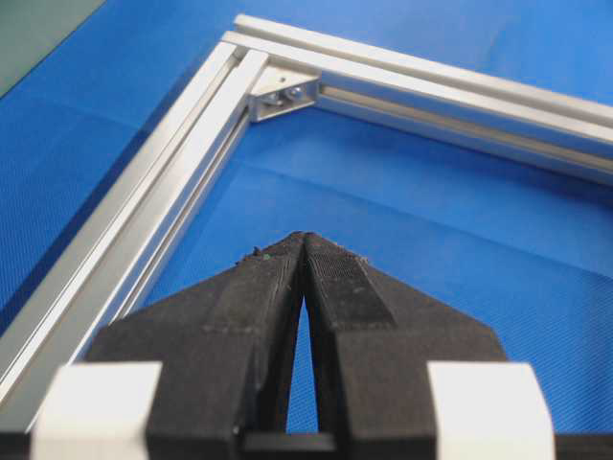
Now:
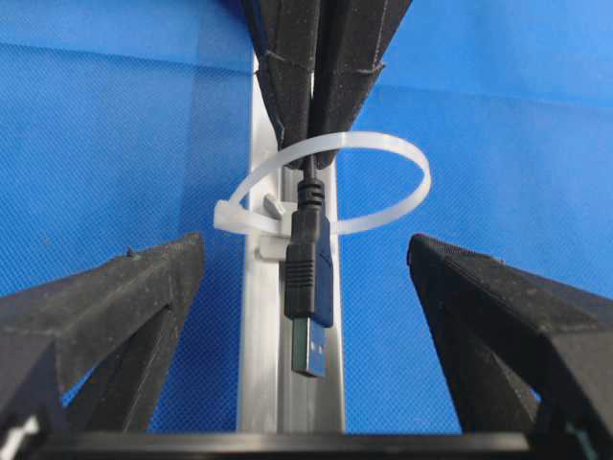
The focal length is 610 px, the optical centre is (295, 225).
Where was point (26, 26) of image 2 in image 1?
[504, 227]
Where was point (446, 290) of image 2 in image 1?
on the gripper
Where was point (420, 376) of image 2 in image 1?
out of view
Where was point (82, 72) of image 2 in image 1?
[554, 279]
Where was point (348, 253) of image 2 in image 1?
out of view
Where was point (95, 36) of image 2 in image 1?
[561, 248]
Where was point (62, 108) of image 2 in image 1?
[541, 310]
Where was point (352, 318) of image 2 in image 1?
out of view
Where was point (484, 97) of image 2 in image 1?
out of view
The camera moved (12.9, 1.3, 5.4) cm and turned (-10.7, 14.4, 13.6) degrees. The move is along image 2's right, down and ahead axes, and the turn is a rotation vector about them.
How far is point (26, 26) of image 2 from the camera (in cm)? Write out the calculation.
In image 1: (504, 227)
Lens distortion: small
Without the rotation = (504, 227) rotated by (10.7, -14.4, -13.6) degrees = (328, 85)
Parallax in x = 328 − 26 = 302 px
Pixels from centre = 328 − 295 = 33 px
Depth = (focal length × move right − pixels from centre × move ahead) ÷ parallax = (610 × 12.9 − 33 × 5.4) ÷ 302 = (7869 − 178.2) ÷ 302 = 7690.8 ÷ 302 = 25.5 cm
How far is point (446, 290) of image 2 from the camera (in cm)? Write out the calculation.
In image 1: it moves with the camera, so can't triangulate
Depth ≈ 12.7 cm
